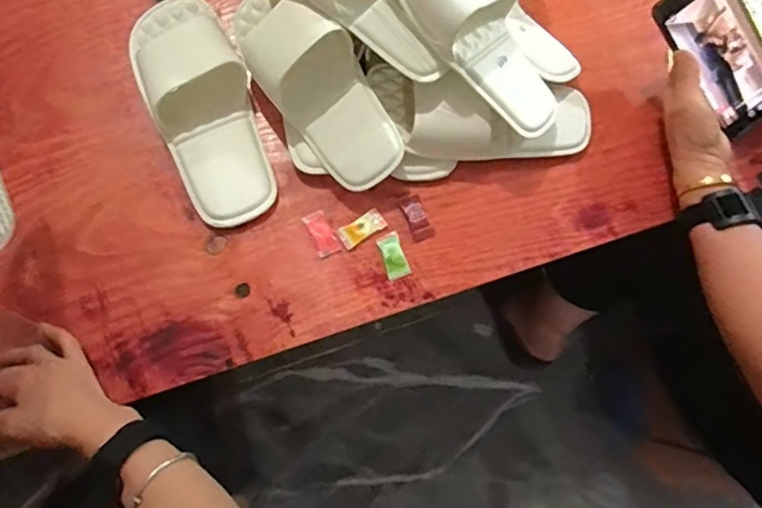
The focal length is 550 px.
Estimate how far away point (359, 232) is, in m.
0.553
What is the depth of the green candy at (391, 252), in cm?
54.9
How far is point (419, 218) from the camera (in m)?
0.555
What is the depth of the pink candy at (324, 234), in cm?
55.5
